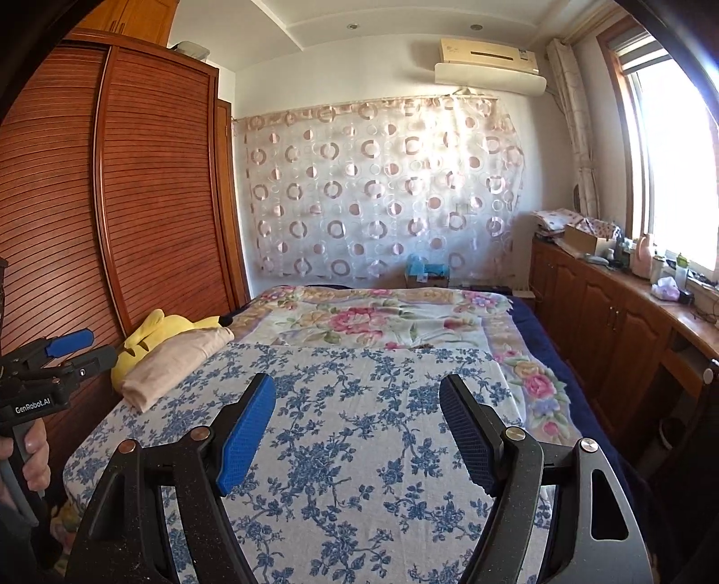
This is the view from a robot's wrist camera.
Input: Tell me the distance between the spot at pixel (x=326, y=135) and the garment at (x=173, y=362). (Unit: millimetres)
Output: Best guess: 1980 millimetres.
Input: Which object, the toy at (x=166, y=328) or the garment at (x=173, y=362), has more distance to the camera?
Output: The toy is farther.
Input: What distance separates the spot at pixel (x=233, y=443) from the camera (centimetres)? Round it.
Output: Maybe 7 centimetres.
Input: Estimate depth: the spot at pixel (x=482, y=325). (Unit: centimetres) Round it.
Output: Looks like 111 centimetres.
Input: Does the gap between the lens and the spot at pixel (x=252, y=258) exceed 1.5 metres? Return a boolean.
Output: True
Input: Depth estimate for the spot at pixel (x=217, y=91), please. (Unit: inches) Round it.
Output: Roughly 40 inches from the viewpoint.
